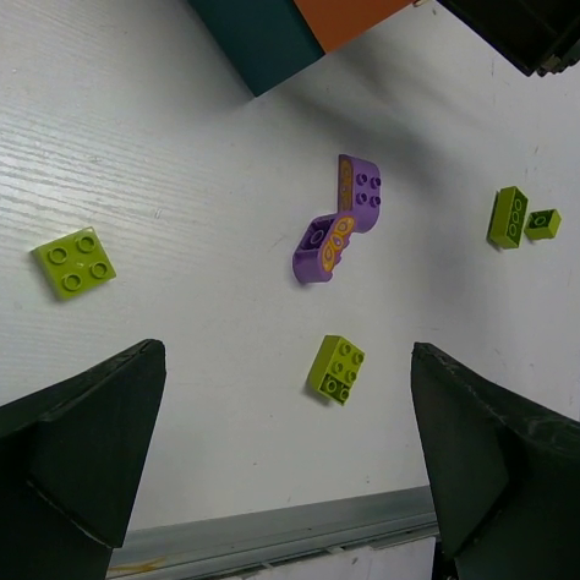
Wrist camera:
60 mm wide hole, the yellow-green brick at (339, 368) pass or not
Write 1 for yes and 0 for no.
1

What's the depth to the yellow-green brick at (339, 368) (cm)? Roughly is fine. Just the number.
38

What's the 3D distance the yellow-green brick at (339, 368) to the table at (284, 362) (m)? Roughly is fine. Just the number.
0.04

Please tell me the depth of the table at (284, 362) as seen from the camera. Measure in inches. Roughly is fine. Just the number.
15

